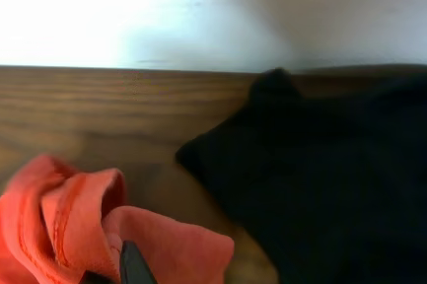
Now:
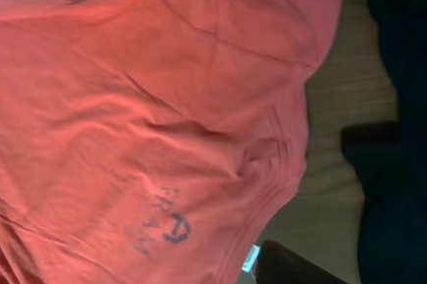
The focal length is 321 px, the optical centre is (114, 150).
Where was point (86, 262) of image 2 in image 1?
out of view
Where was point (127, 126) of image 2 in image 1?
out of view
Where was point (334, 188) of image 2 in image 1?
out of view
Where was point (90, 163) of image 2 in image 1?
out of view
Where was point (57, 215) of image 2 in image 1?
out of view
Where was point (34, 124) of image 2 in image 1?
out of view
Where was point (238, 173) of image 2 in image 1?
out of view
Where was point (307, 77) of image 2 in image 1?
out of view
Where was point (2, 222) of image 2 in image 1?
out of view
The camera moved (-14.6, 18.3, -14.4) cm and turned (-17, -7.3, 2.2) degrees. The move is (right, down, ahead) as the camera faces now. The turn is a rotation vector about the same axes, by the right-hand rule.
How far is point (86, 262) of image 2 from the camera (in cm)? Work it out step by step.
In image 1: out of view, so can't triangulate
Depth ≈ 41.1 cm
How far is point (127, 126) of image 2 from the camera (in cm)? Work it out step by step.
In image 1: out of view, so can't triangulate
Depth ≈ 39.1 cm
